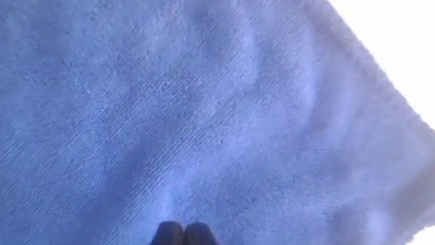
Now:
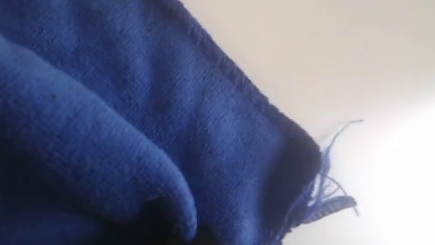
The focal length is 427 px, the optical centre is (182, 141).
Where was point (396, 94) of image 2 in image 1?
out of view
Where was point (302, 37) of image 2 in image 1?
out of view
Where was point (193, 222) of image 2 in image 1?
moved
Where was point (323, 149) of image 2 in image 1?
out of view
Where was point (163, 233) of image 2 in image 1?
on the gripper
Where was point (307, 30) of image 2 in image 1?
out of view
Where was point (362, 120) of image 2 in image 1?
out of view
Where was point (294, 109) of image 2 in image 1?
out of view
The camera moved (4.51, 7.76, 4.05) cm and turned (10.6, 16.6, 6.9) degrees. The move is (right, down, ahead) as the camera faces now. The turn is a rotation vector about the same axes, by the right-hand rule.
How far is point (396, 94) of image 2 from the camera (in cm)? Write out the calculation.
Same point in image 1: out of view, so can't triangulate
Estimated depth ≈ 18.7 cm
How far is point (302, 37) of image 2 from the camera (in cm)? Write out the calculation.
Same point in image 1: out of view, so can't triangulate
Estimated depth ≈ 17.0 cm
